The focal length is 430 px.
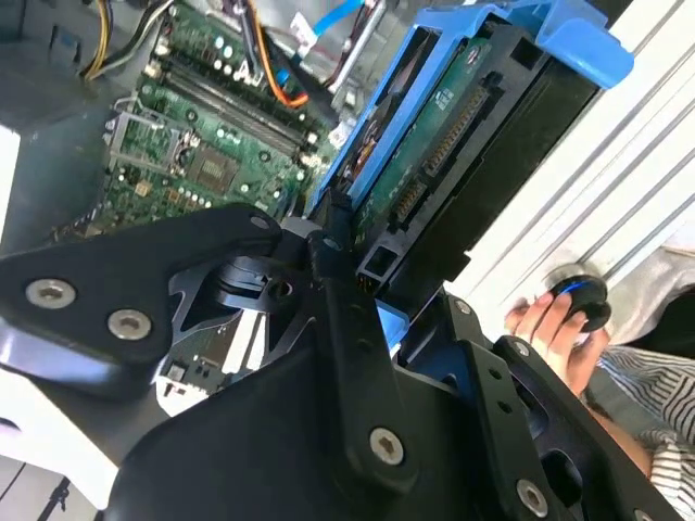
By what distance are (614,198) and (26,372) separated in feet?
1.646

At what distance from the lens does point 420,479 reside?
70mm

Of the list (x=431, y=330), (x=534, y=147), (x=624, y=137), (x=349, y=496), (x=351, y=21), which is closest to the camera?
(x=349, y=496)

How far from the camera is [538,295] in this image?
0.499m

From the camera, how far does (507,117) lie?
0.101m

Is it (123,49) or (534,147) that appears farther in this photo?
(123,49)

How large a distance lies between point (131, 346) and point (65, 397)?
12 millimetres

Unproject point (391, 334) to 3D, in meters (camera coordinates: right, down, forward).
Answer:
(0.014, 0.024, 0.133)

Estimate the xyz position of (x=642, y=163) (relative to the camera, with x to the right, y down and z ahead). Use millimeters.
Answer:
(292, -92, 419)

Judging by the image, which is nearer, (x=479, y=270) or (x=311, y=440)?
(x=311, y=440)

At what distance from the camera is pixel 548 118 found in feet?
0.329

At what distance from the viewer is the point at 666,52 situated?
370mm

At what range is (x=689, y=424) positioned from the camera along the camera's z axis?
0.653 m

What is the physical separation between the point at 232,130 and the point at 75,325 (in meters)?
0.365

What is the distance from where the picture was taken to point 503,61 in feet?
0.325

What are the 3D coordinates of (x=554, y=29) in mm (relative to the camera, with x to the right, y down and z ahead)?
(44, -48, 90)

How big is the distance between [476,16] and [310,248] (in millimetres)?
77

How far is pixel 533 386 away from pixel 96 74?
0.421 meters

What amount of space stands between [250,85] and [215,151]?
7.6 cm

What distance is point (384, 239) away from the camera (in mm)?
121

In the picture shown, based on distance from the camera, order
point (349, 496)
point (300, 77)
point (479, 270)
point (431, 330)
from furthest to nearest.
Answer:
point (479, 270), point (300, 77), point (431, 330), point (349, 496)

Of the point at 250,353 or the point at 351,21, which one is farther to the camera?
the point at 250,353

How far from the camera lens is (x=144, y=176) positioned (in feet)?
1.403
